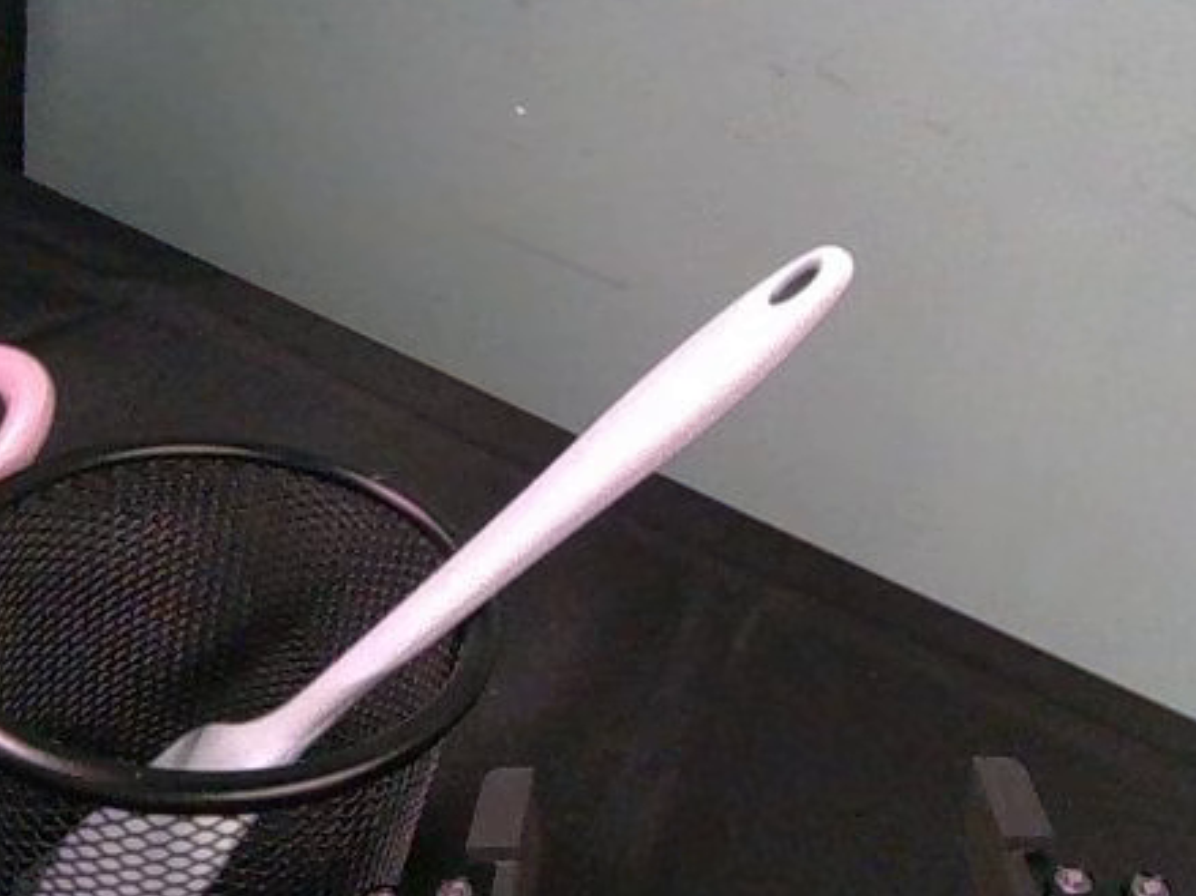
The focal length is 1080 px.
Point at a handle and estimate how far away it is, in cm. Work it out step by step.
Position in the image: (745, 344)
Endpoints: (282, 729), (849, 257)
Size in the image = sqrt((849 - 282)^2 + (729 - 257)^2) = 738 px
True size: about 13.4 cm
Distance = focal length * true size / size in the image = 1080 * 13.4 / 738 = 19.6 cm
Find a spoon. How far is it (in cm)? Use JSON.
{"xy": [156, 861], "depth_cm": 15.3}
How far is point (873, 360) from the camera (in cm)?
72.6
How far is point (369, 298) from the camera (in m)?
0.833
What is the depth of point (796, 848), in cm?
30.5
